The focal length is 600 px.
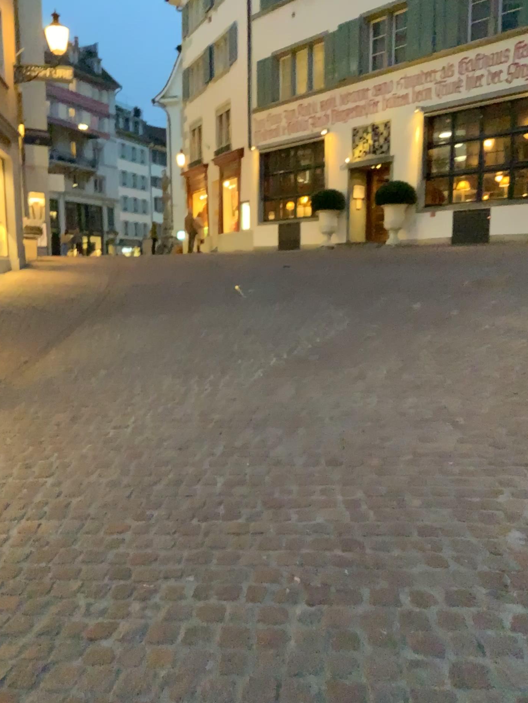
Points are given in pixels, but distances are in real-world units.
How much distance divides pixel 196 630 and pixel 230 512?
2.63 ft

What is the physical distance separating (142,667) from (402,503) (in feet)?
4.41

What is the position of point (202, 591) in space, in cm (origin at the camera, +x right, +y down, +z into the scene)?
(-21, 83, 210)

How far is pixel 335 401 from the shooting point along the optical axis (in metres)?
4.04

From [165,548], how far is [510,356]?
3.49 metres

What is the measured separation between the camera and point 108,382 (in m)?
4.74

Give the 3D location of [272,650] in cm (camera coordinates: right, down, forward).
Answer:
(3, 88, 179)

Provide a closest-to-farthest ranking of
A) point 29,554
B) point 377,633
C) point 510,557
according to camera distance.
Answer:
1. point 377,633
2. point 510,557
3. point 29,554

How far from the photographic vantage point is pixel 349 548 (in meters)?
2.32

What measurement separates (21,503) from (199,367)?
228cm

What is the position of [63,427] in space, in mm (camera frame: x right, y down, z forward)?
(-1275, 483, 3854)

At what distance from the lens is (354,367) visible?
4782 millimetres

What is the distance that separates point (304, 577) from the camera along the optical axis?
2.15 m

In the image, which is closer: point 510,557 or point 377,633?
point 377,633

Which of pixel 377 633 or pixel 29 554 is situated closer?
pixel 377 633

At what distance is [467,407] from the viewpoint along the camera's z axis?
3.81 m

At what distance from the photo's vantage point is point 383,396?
411cm

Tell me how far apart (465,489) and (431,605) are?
35.9 inches

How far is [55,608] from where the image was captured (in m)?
2.06

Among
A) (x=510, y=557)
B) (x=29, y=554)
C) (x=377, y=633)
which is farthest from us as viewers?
(x=29, y=554)

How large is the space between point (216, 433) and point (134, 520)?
105cm

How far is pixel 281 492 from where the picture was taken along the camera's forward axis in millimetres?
2830
